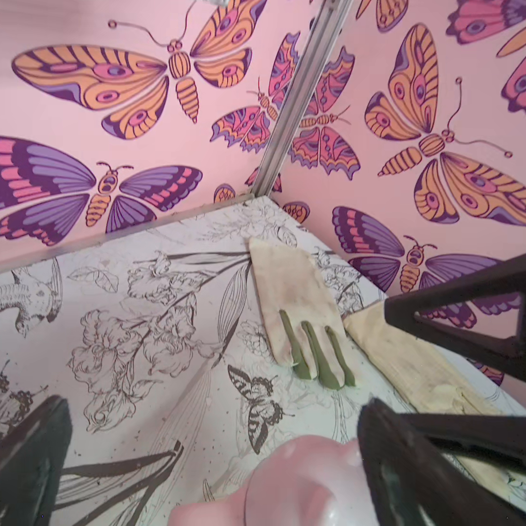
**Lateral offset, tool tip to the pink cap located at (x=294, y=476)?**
About 1.6 in to the right.

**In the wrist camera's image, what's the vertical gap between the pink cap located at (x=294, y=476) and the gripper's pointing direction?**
A correction of 3.5 in down.

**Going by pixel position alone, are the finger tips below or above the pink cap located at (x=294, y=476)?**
In the picture, the finger tips are above the pink cap located at (x=294, y=476).

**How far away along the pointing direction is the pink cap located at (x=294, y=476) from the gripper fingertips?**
It's 1.2 in.

